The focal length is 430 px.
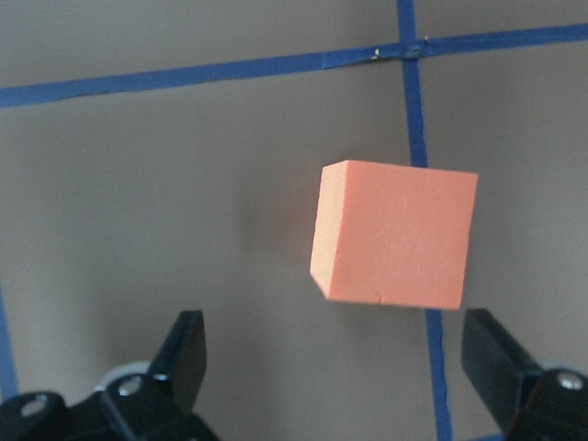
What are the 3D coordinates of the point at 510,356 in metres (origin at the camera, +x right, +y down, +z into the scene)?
(0.056, 0.035, 0.111)

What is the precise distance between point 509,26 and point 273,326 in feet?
0.737

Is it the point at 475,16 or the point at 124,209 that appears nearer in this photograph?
the point at 124,209

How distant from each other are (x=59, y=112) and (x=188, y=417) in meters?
0.198

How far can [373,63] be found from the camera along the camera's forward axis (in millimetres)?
244

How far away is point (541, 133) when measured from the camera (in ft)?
0.839

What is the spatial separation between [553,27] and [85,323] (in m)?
0.319

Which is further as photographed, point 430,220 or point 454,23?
point 454,23

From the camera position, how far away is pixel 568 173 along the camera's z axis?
0.258 m

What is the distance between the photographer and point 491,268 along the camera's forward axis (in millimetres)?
252

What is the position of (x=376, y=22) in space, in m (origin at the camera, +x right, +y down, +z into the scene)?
(0.046, -0.115, 0.244)

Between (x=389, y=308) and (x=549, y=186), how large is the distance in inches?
4.84

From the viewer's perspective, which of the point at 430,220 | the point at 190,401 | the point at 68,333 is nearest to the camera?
the point at 190,401

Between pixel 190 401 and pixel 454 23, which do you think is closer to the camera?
pixel 190 401

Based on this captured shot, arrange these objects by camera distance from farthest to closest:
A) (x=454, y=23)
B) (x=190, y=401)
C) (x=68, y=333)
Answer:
1. (x=454, y=23)
2. (x=68, y=333)
3. (x=190, y=401)

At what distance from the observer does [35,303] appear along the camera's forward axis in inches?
8.80

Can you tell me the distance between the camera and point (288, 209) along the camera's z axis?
0.781 ft

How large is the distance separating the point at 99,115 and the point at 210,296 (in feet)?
0.373

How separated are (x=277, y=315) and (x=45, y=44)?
0.626ft

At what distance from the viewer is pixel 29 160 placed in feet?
0.731

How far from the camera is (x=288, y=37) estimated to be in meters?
0.239

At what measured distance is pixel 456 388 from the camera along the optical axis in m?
0.250

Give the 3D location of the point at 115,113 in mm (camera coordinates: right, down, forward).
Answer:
(-97, -58, 228)
